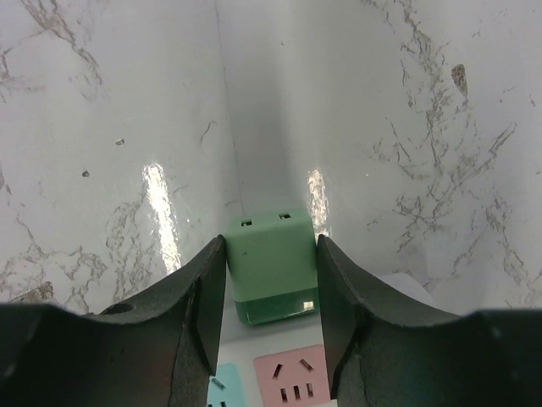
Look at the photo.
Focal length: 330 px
Point (295, 376) lies at roughly 154 millimetres from the camera.
The distance between the lens and point (257, 288) is 146 millimetres.
The distance between the lens and point (149, 348) is 57 millimetres.
Ranking point (106, 346) and point (391, 298) by depth, the farther comes out as point (391, 298).
The range from the camera to point (248, 19) is 146 millimetres.
From point (257, 288) to point (248, 19) it is 119 millimetres.
The distance from the camera to point (244, 29) comes out to 147 millimetres.
Going straight from point (295, 376) to point (106, 346) covers 127 millimetres.
